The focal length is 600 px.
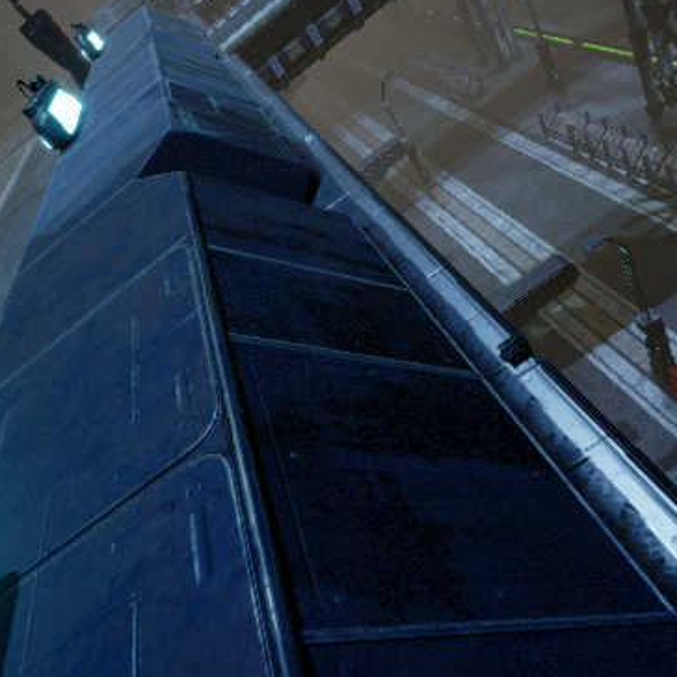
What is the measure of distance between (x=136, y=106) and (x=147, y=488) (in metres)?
4.38

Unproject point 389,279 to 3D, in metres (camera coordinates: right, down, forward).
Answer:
(0.22, -0.24, 2.60)

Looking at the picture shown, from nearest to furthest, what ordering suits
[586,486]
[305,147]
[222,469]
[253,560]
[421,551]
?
[253,560]
[421,551]
[222,469]
[586,486]
[305,147]

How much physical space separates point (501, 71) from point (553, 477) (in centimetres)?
3766

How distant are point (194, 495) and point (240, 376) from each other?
368mm

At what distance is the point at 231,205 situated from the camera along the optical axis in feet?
9.09

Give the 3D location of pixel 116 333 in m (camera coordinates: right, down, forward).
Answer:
(-0.76, -0.01, 2.07)

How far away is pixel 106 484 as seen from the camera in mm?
1456

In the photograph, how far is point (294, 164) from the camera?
4.08m

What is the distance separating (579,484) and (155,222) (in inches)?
79.2

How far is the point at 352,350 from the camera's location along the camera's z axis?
1861 millimetres

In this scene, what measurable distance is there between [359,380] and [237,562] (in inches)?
30.1

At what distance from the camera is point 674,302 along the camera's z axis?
18.2 m

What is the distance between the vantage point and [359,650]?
35.6 inches

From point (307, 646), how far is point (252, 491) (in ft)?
1.12

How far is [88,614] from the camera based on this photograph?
3.82 ft

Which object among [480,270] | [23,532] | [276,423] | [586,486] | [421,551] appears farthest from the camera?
[480,270]

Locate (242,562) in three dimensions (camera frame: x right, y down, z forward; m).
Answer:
(-0.17, 0.40, 1.03)

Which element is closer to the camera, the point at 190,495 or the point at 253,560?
the point at 253,560

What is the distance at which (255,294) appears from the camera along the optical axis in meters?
1.99

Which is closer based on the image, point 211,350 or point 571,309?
point 211,350

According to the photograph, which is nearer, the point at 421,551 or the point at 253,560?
the point at 253,560

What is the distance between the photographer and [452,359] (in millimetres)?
2059
